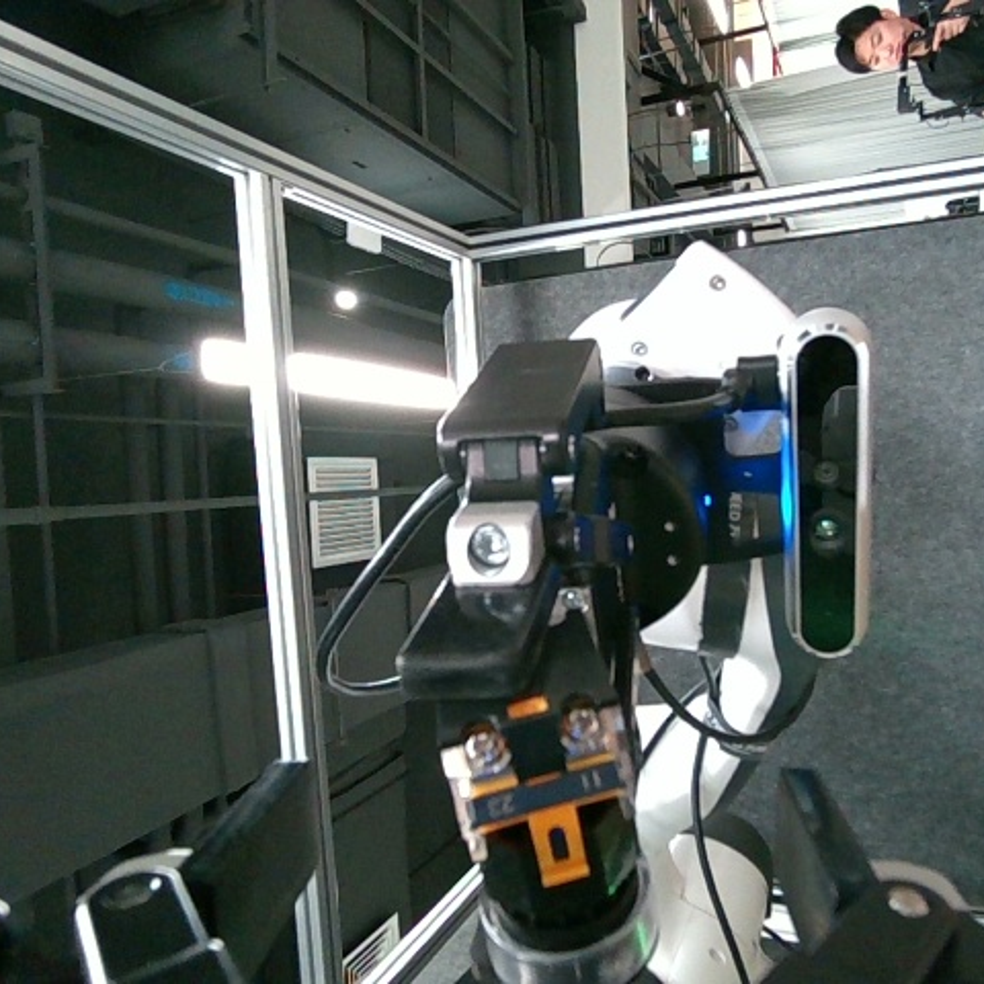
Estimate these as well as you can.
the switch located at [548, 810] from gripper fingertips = 2.5 cm
